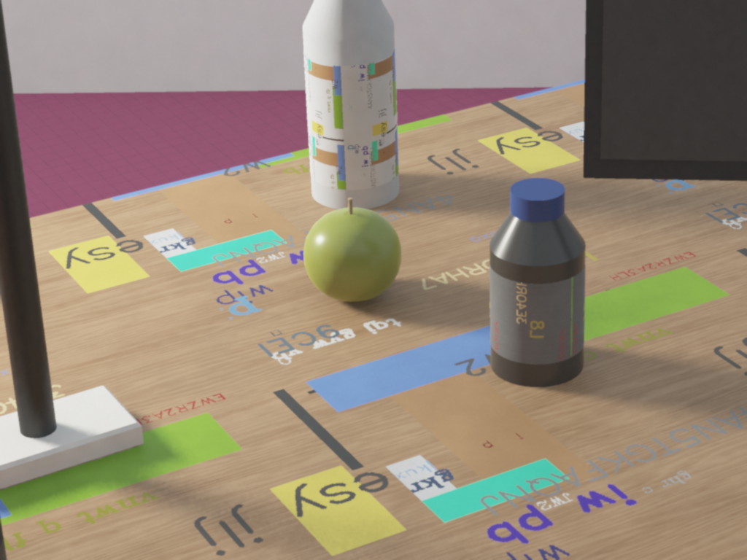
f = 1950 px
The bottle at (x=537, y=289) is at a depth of 107.0 centimetres.
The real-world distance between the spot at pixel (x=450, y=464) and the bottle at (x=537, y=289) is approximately 11.2 centimetres.
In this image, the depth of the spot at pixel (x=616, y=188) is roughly 133.0 centimetres.
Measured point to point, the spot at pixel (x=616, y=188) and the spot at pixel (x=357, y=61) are 20.4 centimetres apart.
